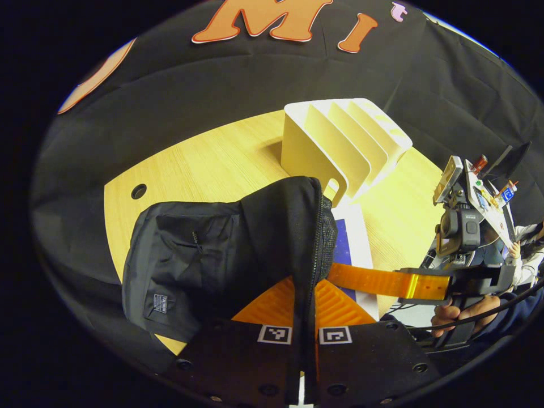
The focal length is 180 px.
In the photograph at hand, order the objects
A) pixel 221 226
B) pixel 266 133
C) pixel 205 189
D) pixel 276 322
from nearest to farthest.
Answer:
pixel 276 322
pixel 221 226
pixel 205 189
pixel 266 133

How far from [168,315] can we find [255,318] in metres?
0.251

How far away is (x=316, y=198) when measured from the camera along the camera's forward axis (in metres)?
0.138

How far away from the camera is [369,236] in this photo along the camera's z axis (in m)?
0.384

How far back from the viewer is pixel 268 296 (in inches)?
3.88

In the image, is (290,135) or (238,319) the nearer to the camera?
(238,319)

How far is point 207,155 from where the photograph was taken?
52.3 centimetres

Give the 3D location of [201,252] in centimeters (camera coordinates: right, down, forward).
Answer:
(-12.5, 9.3, 28.8)

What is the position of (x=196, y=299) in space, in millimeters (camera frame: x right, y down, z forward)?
(-132, 175, 244)

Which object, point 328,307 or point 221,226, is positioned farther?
point 221,226

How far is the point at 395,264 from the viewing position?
33.9 cm

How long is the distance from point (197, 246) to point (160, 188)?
0.276 metres

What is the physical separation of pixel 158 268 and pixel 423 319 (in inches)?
69.74

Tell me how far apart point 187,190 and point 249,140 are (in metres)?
0.272

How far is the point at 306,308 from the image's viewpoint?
0.084m

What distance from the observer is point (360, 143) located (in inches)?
16.19

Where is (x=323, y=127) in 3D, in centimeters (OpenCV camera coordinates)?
(11.7, -20.8, 38.6)

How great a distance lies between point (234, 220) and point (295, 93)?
2.070 ft

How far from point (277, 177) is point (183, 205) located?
10.22 inches

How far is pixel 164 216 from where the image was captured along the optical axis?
296 mm

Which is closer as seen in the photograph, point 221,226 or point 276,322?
point 276,322

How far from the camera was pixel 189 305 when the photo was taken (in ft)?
0.764

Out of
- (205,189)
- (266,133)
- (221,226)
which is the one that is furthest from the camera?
(266,133)
